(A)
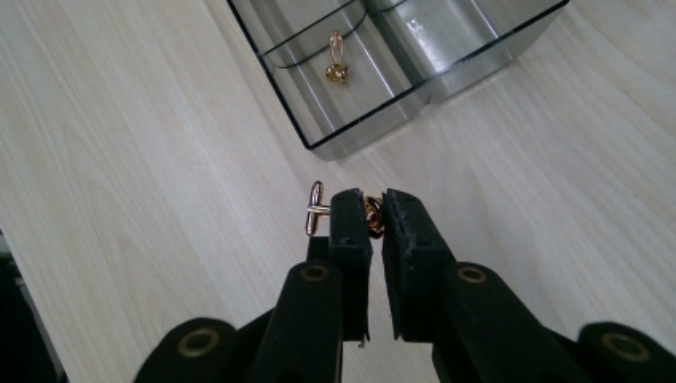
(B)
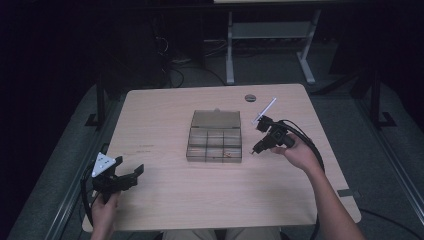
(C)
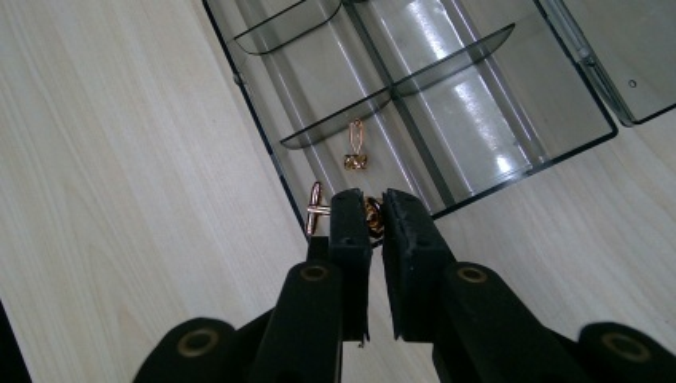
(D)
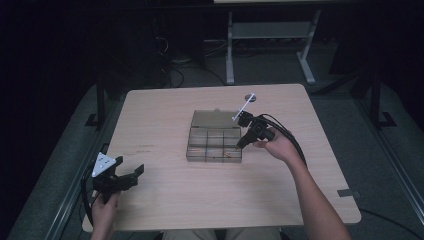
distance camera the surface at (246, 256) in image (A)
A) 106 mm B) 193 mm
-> B
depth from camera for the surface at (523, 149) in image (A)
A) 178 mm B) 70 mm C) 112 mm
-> A
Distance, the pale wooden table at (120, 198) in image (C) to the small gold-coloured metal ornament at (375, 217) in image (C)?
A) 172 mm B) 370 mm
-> A
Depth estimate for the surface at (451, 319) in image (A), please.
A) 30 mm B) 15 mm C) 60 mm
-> C
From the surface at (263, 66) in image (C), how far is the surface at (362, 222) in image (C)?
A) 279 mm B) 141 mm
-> B
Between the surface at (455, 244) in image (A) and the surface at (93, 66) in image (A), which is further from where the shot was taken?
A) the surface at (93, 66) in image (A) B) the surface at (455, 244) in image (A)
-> A
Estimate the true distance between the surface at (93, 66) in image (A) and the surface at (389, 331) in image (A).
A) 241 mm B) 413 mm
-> A
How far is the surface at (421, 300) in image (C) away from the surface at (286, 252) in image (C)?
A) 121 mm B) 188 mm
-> A
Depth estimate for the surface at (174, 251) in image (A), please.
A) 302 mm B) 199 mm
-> B
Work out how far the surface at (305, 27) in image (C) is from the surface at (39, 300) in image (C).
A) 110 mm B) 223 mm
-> B
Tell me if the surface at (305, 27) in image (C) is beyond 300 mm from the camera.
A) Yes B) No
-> B
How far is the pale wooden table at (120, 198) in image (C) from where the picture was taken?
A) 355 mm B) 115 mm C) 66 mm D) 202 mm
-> D
